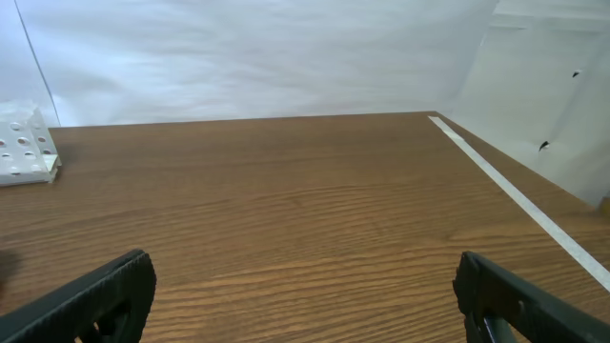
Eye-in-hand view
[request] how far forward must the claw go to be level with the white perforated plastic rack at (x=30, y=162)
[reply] About 23.5 centimeters, forward only.
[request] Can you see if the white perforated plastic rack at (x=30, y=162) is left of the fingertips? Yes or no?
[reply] yes
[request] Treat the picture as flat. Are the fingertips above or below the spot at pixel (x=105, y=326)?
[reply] In the picture, the fingertips are above the spot at pixel (x=105, y=326).
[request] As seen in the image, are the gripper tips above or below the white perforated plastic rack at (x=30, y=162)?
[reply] In the image, the gripper tips are below the white perforated plastic rack at (x=30, y=162).
